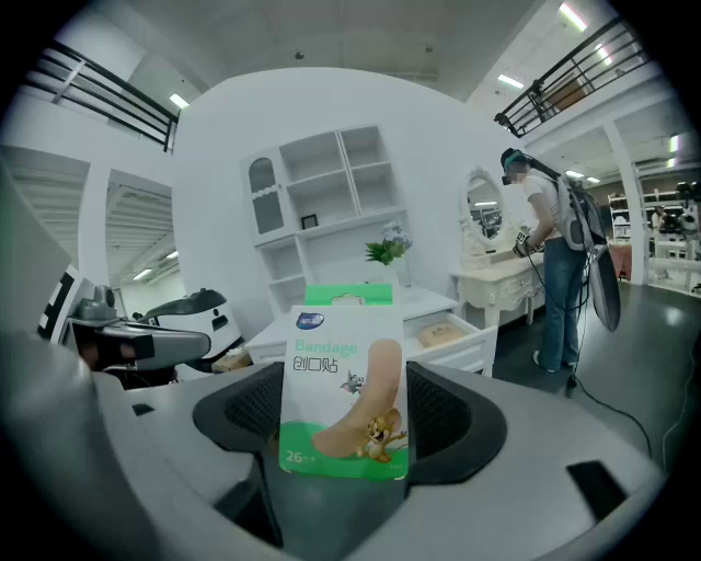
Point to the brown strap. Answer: I don't see a brown strap.
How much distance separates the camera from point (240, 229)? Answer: 4.0 feet
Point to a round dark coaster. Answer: I can't answer that: there isn't a round dark coaster in the photo.
